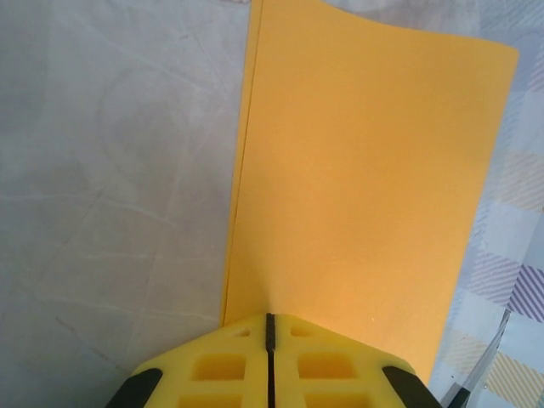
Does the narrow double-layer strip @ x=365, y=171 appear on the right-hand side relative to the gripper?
yes
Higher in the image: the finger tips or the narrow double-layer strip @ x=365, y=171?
The narrow double-layer strip @ x=365, y=171 is higher in the image.
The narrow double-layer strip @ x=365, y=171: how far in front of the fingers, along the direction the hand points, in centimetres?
It's 2.6 cm.
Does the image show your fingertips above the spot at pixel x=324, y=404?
Yes.
